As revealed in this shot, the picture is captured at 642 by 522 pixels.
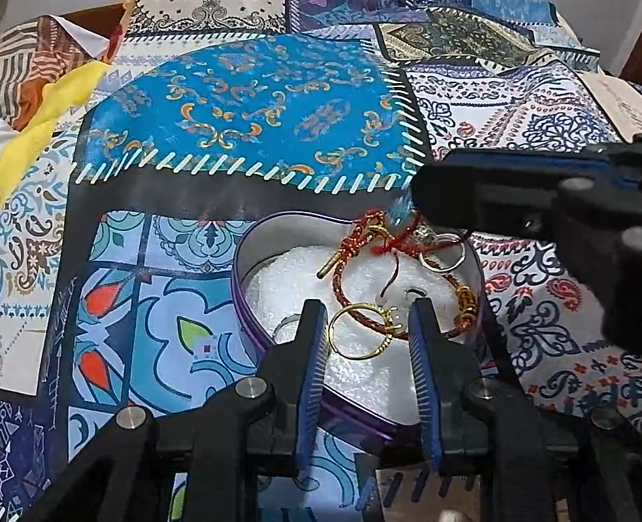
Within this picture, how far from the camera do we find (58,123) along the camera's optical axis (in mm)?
306

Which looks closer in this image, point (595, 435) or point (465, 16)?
point (595, 435)

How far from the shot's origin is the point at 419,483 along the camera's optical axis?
0.130m

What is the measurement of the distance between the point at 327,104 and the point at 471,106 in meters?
0.115

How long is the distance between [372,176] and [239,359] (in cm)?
13.1

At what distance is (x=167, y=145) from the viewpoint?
0.210m

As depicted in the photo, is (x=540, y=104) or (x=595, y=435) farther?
(x=540, y=104)

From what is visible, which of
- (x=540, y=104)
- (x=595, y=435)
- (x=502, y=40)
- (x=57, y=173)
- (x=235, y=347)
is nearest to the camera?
(x=595, y=435)

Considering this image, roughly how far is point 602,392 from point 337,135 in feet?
0.681

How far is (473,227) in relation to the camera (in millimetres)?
96

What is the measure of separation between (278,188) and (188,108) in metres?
0.080

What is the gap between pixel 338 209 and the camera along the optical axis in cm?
21.6

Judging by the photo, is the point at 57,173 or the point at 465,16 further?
the point at 465,16

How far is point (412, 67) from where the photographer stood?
0.989 ft

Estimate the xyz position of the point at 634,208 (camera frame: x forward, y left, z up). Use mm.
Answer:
(55, -55, 8)

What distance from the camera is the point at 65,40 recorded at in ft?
2.111

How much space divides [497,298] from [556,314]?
32 mm

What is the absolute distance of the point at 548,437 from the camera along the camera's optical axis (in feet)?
0.218

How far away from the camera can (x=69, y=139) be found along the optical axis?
20.9 centimetres

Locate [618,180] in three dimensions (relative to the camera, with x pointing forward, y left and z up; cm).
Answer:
(7.7, -7.2, 1.8)

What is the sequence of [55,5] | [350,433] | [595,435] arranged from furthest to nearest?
1. [55,5]
2. [350,433]
3. [595,435]

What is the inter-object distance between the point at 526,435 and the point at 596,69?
2.283ft

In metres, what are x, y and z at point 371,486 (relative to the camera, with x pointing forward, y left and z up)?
(0.130, -0.016, -0.083)
